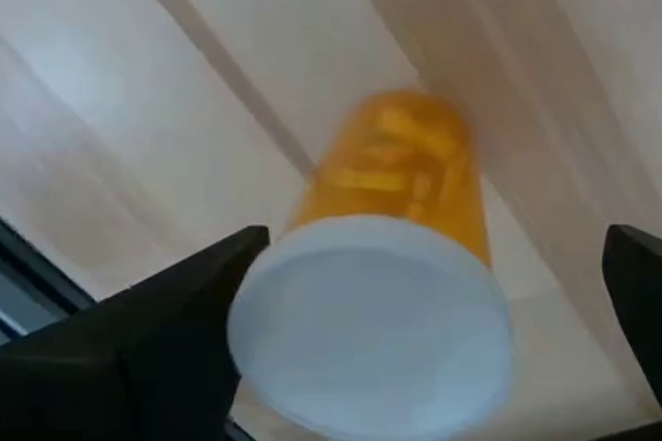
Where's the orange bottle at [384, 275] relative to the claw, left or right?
left
